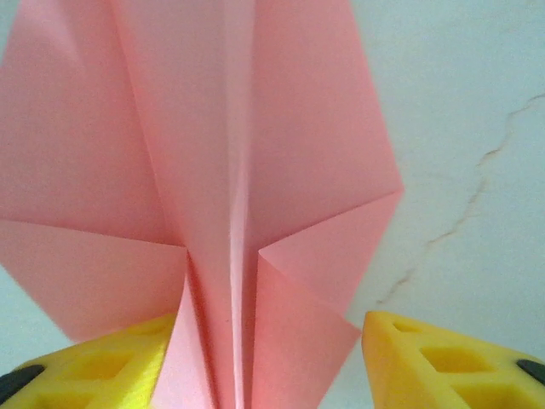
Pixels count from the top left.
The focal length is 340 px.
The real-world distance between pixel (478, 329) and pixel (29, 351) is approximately 16.1 centimetres.
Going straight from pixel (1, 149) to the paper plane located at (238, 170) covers 7.8 centimetres.
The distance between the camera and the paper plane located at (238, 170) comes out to 11.4 centimetres.
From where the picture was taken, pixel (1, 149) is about 10.8 centimetres away.
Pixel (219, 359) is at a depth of 11.3 centimetres.
